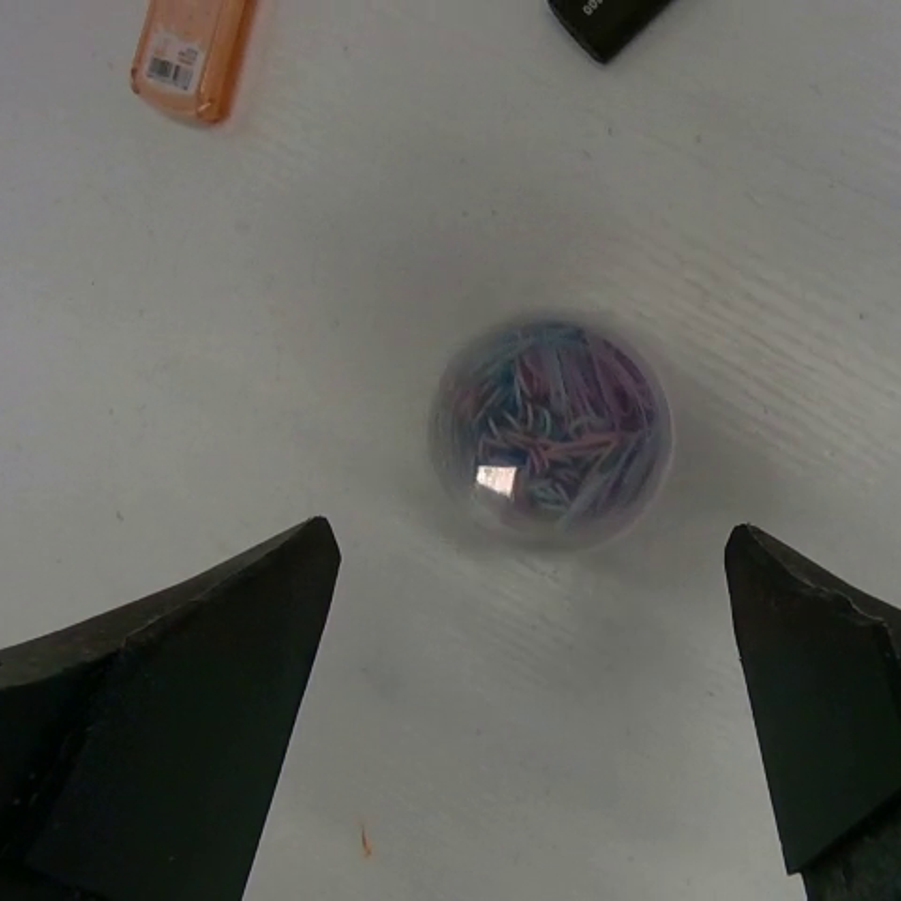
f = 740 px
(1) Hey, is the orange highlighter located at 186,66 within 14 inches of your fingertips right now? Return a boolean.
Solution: True
